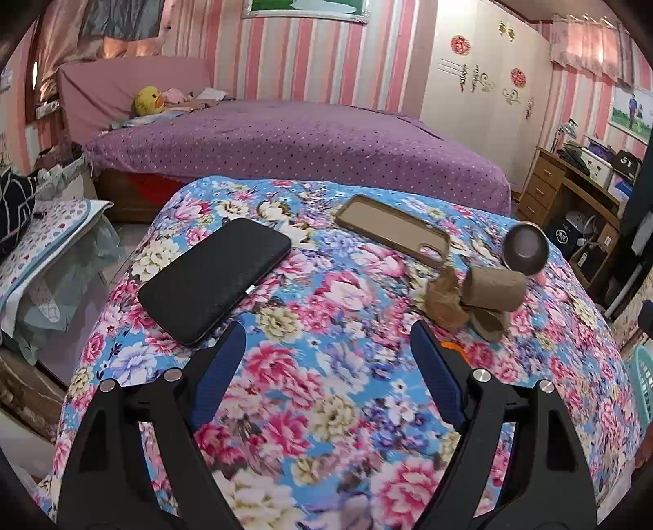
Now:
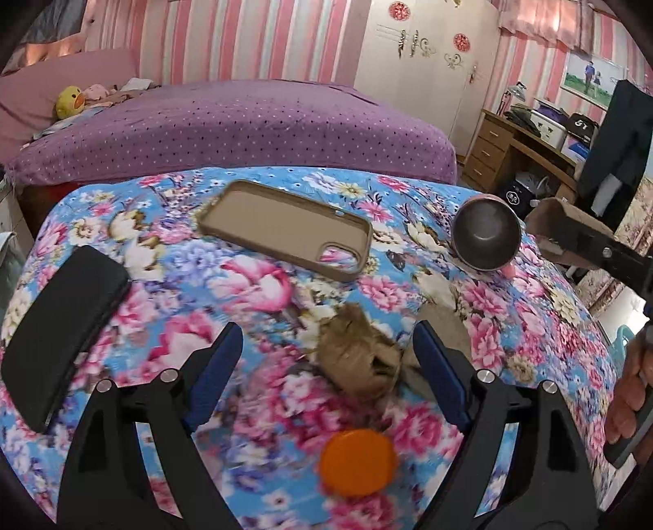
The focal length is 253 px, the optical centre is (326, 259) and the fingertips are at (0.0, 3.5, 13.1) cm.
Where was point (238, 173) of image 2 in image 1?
[355, 190]
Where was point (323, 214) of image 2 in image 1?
[418, 225]
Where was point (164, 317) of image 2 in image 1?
[323, 271]
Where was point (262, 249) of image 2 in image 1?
[383, 240]
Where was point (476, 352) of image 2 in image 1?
[514, 322]
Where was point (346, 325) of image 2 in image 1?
[444, 280]
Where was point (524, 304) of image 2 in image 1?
[551, 303]
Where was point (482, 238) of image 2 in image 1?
[523, 255]
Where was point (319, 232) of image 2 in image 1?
[417, 237]
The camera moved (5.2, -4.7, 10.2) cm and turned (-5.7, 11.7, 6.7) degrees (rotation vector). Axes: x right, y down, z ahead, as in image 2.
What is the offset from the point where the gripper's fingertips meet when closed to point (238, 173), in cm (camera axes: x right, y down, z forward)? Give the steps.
In image 1: (355, 190)
Lens distortion: too large to triangulate
Estimated depth ≈ 25.9 cm
Right of the camera ≈ -9.8 cm
Down from the camera ≈ -9.6 cm
From the fingertips = (right, down, depth) - fingertips = (-9.8, -9.6, 25.9) - (0.0, 3.5, 13.1) = (-9.8, -13.1, 12.8) cm
Between the fingers? no
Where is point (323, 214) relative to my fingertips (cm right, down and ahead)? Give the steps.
In image 1: (418, 225)
Lens distortion: too large to triangulate
Estimated depth ≈ 23.0 cm
Right of the camera = (x - centre x) · depth / focal length = (323 - 326) · 23.0 / 253 = -0.3 cm
Down from the camera = (y - centre y) · depth / focal length = (214 - 259) · 23.0 / 253 = -4.1 cm
From the fingertips = (right, down, depth) - fingertips = (-0.3, -4.1, 23.0) - (0.0, 3.5, 13.1) = (-0.3, -7.6, 9.9) cm
Between the fingers? no
